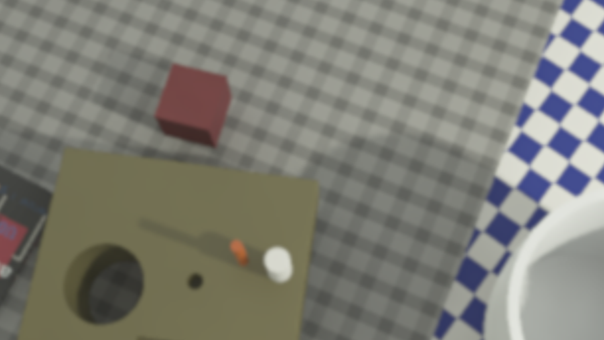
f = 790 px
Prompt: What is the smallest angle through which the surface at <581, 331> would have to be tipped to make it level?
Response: around 0 deg

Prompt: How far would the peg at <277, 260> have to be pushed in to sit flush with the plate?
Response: around 22 millimeters

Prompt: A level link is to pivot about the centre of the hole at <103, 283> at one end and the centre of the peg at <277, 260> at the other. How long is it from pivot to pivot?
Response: around 74 millimeters

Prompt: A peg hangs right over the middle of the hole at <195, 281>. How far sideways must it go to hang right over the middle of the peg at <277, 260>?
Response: around 36 millimeters

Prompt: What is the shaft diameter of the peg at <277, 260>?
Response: around 10 millimeters

